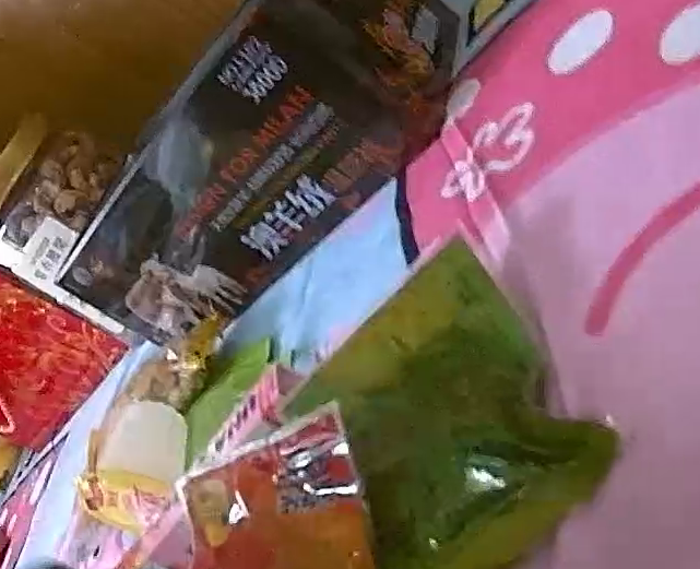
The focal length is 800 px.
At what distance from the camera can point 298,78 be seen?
0.297 metres

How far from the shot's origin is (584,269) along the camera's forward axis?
0.615 ft

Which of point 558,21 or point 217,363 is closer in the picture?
point 558,21

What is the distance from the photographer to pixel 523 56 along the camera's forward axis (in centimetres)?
28.2

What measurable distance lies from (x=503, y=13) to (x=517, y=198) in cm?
12.7

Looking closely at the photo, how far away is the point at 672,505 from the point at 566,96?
14.3 cm

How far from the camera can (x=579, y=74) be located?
23.9 cm

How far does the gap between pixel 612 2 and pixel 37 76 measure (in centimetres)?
46.3

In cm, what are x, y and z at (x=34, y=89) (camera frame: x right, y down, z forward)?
(-23.9, -15.6, 58.2)

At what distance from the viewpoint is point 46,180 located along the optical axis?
1.615 ft

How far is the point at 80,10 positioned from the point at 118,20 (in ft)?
0.094

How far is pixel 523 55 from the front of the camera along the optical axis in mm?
282

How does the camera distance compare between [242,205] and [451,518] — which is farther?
[242,205]

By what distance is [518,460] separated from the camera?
0.527ft

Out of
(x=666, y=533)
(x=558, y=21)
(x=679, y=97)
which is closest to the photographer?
(x=666, y=533)

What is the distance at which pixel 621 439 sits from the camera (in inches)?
5.93

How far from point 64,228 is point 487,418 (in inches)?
15.20

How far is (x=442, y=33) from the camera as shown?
1.168 feet

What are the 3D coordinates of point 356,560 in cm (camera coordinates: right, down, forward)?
(0.1, 4.9, 14.0)

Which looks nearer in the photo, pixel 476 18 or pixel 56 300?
pixel 476 18

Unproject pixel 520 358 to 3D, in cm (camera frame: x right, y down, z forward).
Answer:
(3.8, 1.6, 18.1)

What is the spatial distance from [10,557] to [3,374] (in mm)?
147

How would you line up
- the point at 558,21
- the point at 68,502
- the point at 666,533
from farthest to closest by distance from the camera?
the point at 68,502 > the point at 558,21 > the point at 666,533
